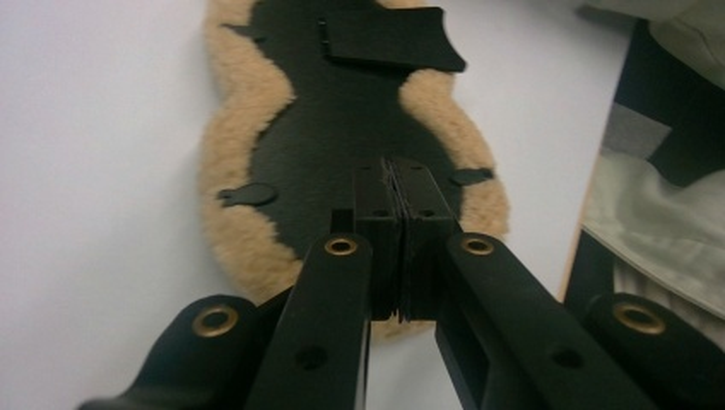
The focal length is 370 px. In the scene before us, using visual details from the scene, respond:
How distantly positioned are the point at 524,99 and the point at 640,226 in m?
0.13

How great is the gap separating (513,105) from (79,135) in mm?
243

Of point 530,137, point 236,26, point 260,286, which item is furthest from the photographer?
point 530,137

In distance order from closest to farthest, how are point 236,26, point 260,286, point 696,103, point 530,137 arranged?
point 260,286, point 236,26, point 530,137, point 696,103

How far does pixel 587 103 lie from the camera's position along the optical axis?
0.27m

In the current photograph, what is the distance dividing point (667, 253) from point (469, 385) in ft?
0.80

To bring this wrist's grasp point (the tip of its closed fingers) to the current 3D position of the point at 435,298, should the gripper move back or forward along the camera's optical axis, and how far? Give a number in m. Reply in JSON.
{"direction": "back", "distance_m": 0.023}

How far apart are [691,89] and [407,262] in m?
0.39

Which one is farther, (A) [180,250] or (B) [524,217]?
(B) [524,217]

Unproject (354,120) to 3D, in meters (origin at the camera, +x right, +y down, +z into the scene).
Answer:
(-0.004, -0.039, 0.169)

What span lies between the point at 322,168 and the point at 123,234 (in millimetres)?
83

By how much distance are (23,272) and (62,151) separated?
0.179ft

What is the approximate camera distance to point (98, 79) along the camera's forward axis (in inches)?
7.08

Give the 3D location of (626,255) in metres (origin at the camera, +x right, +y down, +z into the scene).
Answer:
(0.176, 0.033, 0.246)

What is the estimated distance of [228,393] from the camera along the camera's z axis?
5.0 cm

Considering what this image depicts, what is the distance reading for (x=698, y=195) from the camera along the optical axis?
0.870 feet

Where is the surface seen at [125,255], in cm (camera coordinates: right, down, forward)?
(-9.2, 1.9, 14.3)

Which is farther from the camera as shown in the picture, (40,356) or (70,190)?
(70,190)

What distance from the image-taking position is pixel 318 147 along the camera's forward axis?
6.19 inches

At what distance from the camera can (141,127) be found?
0.17 metres

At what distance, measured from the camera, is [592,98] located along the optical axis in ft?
0.90

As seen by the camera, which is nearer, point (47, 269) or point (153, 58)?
point (47, 269)

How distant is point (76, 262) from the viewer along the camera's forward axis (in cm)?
13.8

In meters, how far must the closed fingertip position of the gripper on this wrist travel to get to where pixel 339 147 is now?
0.06

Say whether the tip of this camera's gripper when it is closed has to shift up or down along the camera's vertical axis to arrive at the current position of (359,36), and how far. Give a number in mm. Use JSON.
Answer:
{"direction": "up", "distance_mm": 85}

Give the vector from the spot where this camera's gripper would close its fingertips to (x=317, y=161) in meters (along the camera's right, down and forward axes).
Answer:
(-0.023, -0.013, 0.044)

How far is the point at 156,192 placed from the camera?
0.16m
